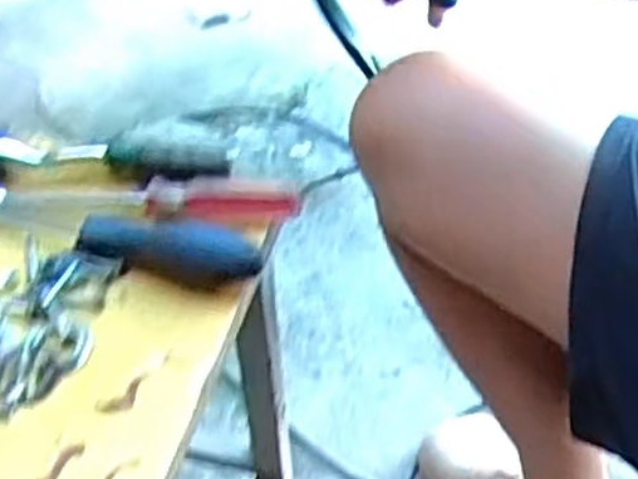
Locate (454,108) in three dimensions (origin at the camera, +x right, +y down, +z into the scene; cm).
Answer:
(8.8, -8.5, 58.0)

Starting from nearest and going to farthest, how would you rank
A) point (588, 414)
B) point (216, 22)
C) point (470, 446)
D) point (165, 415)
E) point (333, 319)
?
1. point (165, 415)
2. point (588, 414)
3. point (470, 446)
4. point (333, 319)
5. point (216, 22)

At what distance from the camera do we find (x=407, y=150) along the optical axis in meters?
0.57

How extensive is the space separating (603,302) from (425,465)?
42.0 centimetres

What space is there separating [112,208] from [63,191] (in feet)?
0.11

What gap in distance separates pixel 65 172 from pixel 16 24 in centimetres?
88.4

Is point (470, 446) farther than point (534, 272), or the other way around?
point (470, 446)

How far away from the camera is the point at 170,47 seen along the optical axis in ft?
4.48

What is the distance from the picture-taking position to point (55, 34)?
52.64 inches

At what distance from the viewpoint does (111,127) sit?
1251 mm

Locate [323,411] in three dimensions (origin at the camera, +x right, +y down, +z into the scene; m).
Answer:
(0.006, 0.175, 0.923)

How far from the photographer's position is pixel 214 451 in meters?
0.78

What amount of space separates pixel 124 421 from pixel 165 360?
0.04 meters

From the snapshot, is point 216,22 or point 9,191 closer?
point 9,191

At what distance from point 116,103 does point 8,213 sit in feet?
2.40

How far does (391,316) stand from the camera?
99.2 centimetres

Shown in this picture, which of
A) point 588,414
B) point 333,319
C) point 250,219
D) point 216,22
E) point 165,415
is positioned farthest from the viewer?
point 216,22

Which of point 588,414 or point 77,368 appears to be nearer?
point 77,368

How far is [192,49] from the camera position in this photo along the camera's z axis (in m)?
1.37

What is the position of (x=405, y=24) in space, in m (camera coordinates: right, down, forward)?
(0.068, -0.170, 0.706)

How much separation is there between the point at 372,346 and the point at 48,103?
59.8 centimetres

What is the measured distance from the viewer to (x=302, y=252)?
41.38 inches

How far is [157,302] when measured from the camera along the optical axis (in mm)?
495
